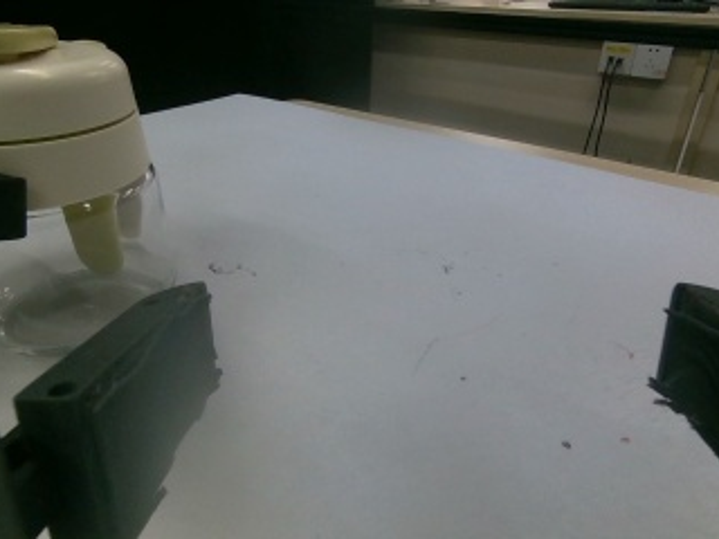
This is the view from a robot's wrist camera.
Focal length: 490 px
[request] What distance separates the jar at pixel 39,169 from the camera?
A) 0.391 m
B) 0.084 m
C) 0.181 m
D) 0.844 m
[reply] C
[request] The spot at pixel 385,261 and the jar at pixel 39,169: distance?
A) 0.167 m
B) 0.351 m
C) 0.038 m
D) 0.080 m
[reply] A
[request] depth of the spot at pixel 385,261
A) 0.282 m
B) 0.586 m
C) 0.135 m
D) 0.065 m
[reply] A
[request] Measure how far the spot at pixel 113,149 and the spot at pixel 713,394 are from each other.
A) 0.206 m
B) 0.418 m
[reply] A
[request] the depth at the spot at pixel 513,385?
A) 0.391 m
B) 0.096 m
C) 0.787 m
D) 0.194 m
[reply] D
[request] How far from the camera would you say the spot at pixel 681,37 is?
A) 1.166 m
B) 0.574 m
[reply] A
